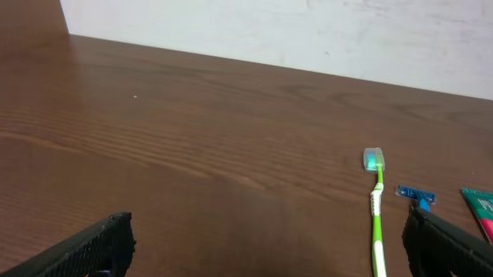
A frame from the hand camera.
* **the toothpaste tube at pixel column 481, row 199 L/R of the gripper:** Right
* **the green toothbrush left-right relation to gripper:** Right
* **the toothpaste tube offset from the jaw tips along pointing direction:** 18.0 centimetres
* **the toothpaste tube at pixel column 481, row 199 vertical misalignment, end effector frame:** 14.5 centimetres down
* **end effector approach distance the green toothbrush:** 23.4 centimetres
